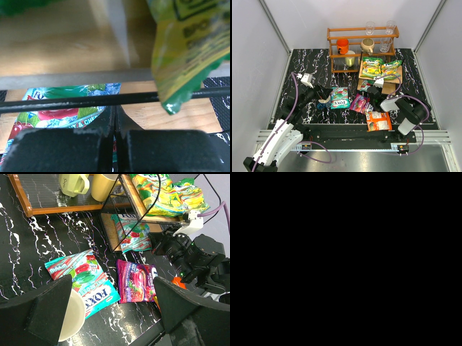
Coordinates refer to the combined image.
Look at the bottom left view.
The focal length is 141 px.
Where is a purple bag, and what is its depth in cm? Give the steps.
Position in the image: (136, 285)
Endpoints: (136, 263), (138, 301)
Apparent size = sqrt((138 - 136)^2 + (301 - 263)^2) = 38 px
Physical size ≈ 11.7 cm
Depth = focal length * physical size / apparent size = 141 * 11.7 / 38 = 43.4 cm
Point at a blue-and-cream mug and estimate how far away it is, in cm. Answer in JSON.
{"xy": [72, 317], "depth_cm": 22.5}
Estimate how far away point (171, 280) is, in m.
0.538
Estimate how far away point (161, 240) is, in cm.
41.6
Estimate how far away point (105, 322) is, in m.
0.357
